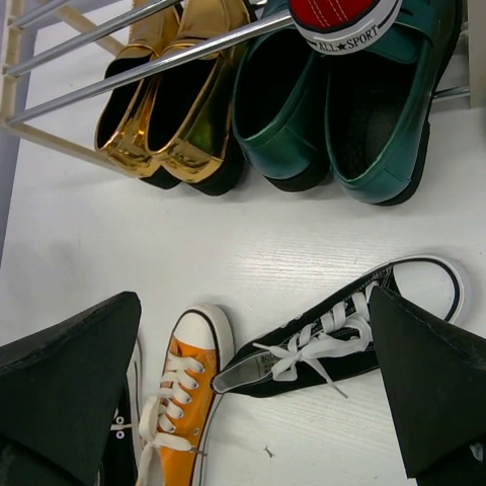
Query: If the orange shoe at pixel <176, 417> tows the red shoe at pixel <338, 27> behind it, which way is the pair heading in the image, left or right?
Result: left
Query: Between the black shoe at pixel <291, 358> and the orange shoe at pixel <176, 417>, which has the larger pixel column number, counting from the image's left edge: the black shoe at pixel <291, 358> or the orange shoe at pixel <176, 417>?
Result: the black shoe
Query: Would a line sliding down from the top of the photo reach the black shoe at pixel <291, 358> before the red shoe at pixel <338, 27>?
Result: no
